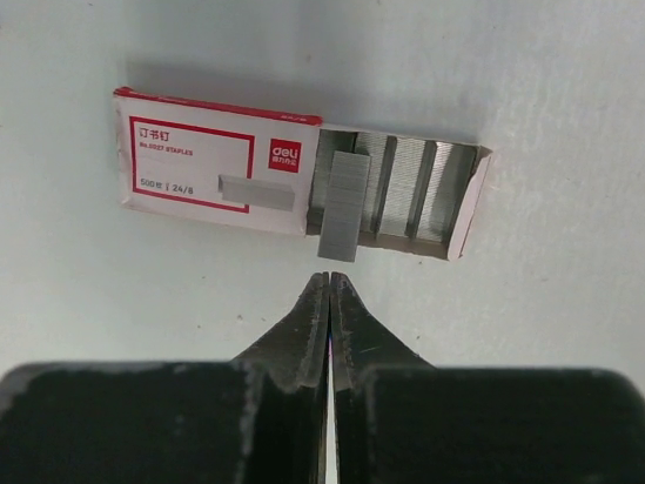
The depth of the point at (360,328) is 0.10 metres.
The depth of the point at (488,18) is 0.13 metres.
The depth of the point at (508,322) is 0.17 metres.
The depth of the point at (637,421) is 0.03 metres.
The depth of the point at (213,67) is 0.15 metres.
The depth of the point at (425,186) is 0.15 metres.
